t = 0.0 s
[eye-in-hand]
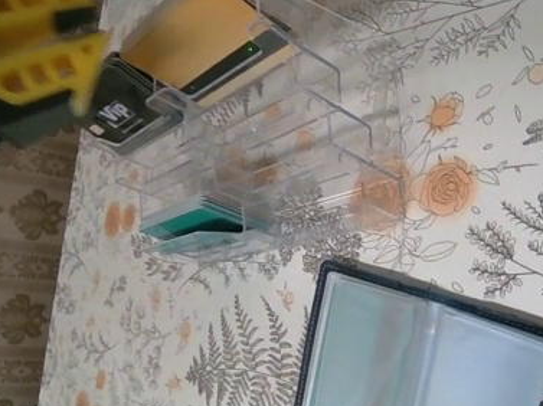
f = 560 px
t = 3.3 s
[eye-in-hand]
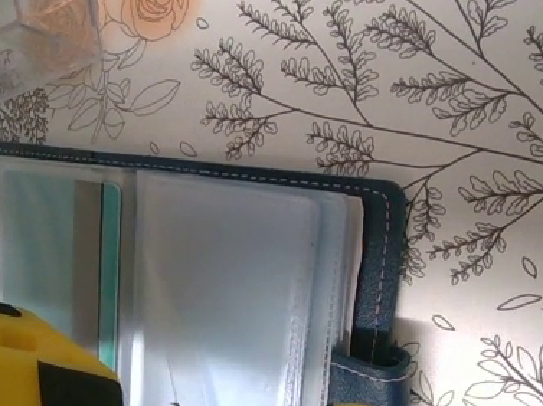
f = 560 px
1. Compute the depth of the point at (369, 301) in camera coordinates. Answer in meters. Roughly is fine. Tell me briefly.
I'd estimate 0.14m.
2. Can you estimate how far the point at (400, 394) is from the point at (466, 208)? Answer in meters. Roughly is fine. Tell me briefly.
Approximately 0.05m.
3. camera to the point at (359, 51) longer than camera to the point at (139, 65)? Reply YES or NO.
NO.
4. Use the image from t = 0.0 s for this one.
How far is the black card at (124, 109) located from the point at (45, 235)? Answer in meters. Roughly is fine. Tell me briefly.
Roughly 0.45m.
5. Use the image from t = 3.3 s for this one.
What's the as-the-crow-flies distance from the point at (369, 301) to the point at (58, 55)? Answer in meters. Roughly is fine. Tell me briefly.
Best guess: 0.13m.
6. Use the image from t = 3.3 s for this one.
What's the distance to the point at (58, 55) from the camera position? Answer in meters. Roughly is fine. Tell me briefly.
Approximately 0.19m.
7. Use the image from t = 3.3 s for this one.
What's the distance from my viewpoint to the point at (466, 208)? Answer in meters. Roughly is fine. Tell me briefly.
Looks like 0.13m.
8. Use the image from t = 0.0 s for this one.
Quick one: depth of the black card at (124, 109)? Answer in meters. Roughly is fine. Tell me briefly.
0.36m, roughly.
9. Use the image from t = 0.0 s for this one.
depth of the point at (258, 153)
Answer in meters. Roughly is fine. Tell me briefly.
The camera is 0.40m from the point at (258, 153).
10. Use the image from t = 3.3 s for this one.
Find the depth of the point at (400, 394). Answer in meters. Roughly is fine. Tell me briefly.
0.13m from the camera.
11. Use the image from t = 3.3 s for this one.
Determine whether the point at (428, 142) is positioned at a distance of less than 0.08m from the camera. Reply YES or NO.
NO.
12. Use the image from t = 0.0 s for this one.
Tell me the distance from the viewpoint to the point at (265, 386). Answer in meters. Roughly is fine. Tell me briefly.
Estimated at 0.36m.
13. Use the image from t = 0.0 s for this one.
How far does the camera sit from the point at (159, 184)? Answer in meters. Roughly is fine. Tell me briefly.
Its depth is about 0.51m.
